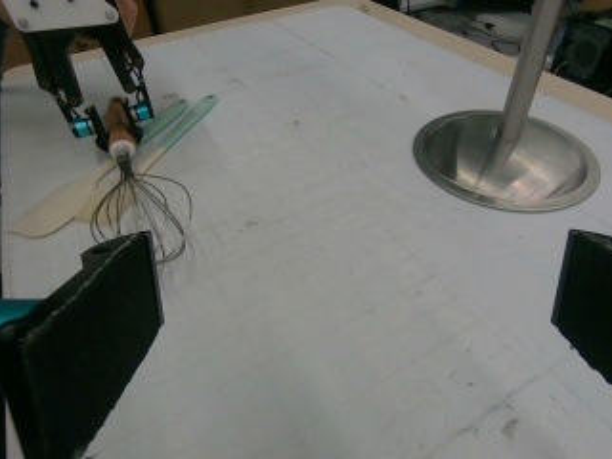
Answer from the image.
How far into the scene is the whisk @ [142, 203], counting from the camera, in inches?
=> 12.9in
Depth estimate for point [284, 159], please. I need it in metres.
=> 0.361m
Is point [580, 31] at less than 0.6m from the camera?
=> No
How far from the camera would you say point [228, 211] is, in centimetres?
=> 31.4cm
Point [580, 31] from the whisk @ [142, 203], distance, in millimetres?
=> 1590mm
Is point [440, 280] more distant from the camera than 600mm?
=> No
